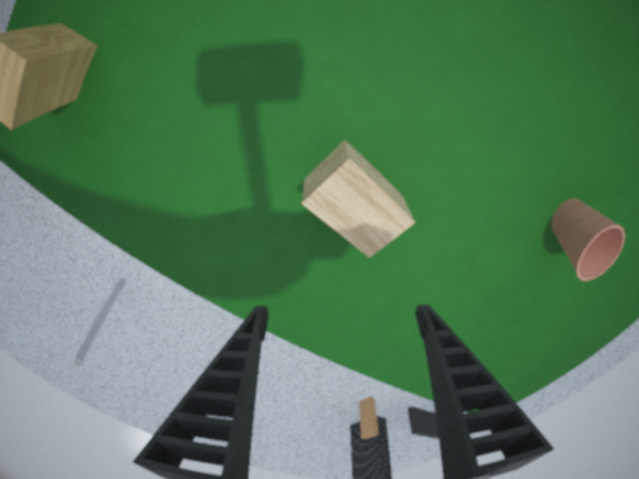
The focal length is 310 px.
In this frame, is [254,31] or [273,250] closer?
[254,31]

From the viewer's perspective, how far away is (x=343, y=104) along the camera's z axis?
0.242 meters

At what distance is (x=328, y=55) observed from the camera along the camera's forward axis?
0.217m

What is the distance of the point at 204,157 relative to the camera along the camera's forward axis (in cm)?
26.9

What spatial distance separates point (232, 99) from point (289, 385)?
2.126 metres

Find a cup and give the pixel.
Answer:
(581, 232)

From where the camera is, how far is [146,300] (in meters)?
1.512

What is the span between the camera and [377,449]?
6.906 feet

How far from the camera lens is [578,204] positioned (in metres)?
0.270

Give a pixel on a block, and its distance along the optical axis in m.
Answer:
(356, 201), 0.244 m

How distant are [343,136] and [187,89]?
0.144 m

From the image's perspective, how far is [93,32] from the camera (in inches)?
7.29

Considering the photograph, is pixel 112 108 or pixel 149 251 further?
pixel 149 251

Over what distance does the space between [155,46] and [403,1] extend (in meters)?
0.208

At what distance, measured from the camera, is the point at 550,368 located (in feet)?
1.758

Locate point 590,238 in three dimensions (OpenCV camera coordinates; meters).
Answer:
(0.278, -0.004, 0.232)

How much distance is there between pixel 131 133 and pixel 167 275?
18.4cm

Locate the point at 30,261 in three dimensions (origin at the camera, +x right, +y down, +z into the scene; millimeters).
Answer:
(-1860, 128, 1367)
